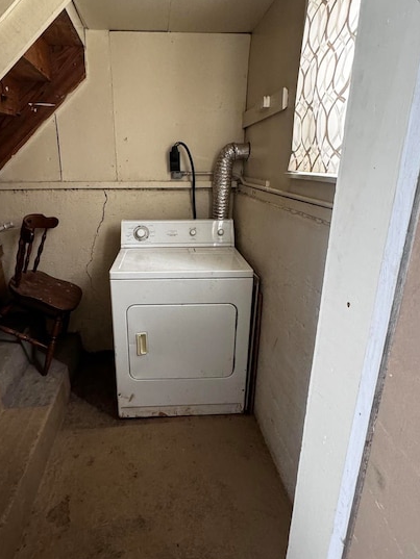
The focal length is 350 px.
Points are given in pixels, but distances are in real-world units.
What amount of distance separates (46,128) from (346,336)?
2.31 meters

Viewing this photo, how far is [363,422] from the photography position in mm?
602

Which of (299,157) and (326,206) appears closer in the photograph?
(326,206)

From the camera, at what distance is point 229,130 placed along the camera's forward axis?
2335 millimetres

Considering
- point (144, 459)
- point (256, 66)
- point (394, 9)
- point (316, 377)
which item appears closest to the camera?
point (394, 9)

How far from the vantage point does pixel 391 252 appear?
518 mm

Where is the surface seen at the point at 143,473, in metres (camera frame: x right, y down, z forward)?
(-0.32, 0.90, 1.63)

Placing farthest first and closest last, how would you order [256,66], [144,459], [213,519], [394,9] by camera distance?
[256,66] → [144,459] → [213,519] → [394,9]

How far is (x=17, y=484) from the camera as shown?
131 centimetres

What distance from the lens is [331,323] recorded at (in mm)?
675

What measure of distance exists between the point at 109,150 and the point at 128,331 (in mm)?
1255

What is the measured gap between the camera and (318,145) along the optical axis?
132cm

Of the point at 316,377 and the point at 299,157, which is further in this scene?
the point at 299,157

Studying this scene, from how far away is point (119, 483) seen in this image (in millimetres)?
1568

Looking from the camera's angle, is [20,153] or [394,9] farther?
[20,153]

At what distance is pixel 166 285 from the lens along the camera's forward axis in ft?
5.71

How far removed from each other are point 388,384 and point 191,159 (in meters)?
2.08

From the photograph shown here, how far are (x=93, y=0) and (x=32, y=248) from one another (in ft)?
4.94

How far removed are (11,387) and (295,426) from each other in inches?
58.2

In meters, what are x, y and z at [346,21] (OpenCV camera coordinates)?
(0.40, -0.77, 1.09)

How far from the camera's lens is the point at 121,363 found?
185 centimetres

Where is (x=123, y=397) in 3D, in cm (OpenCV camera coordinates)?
(-48, 65, 191)

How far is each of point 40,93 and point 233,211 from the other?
1.42m
